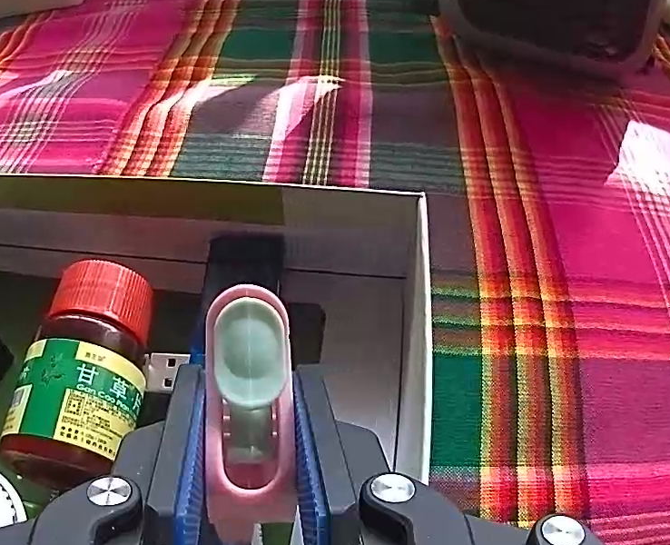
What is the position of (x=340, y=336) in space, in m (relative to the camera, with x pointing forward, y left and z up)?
(0.158, -0.002, -0.018)

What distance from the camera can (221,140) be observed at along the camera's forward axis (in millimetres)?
219

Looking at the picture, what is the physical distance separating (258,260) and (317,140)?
0.270 feet

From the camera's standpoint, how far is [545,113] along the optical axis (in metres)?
0.236

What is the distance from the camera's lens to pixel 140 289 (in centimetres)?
14.1

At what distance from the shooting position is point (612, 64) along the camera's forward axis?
24.0 cm

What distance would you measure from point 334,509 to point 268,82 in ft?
0.694

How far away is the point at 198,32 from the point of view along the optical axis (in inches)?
11.25

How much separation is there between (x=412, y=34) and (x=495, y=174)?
0.388ft

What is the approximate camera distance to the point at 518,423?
145 millimetres

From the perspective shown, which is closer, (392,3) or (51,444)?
(51,444)

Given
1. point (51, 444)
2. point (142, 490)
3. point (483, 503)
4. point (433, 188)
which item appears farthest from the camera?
point (433, 188)

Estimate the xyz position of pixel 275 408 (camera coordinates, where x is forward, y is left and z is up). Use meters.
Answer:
(0.107, 0.011, -0.027)

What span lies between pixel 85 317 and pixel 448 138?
6.24 inches

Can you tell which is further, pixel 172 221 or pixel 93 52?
pixel 93 52

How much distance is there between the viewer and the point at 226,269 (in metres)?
0.153

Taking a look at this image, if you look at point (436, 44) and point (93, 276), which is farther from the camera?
point (436, 44)

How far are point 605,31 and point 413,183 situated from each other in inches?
5.22

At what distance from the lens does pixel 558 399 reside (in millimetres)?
149

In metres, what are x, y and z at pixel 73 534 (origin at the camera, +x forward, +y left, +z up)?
(0.065, 0.034, -0.037)

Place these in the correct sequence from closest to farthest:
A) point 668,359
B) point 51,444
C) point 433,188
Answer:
point 51,444
point 668,359
point 433,188

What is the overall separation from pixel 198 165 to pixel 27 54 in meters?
0.167

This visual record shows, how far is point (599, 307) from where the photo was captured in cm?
16.9
